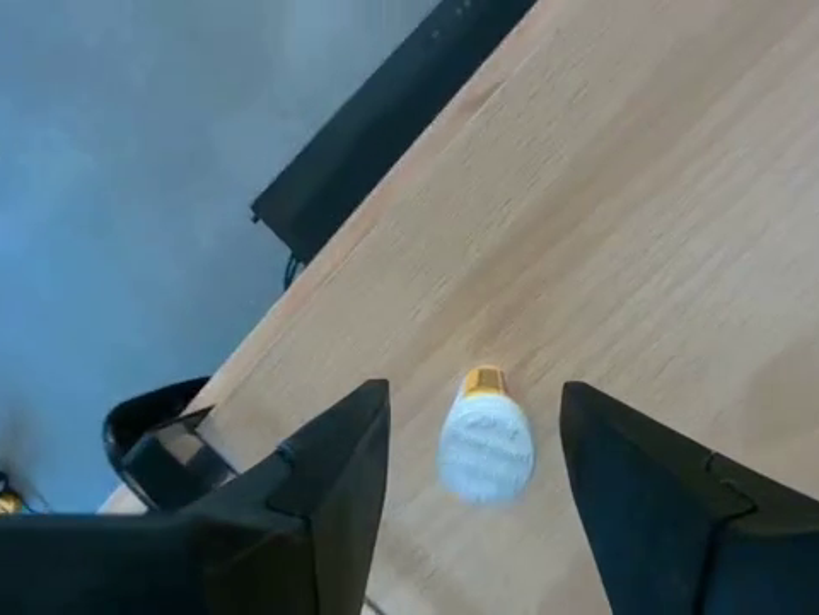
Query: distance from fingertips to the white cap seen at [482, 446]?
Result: around 1.1 cm
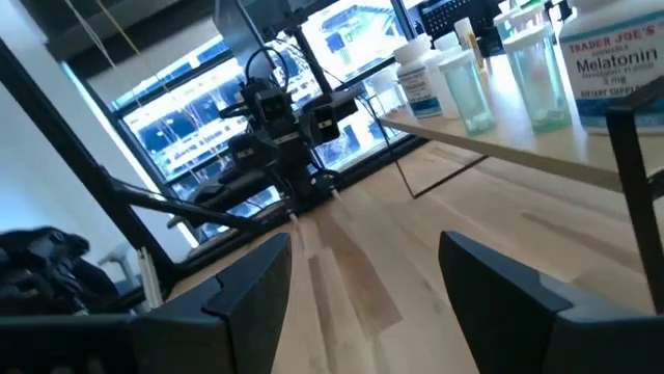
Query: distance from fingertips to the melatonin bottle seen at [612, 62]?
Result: around 14.6 cm
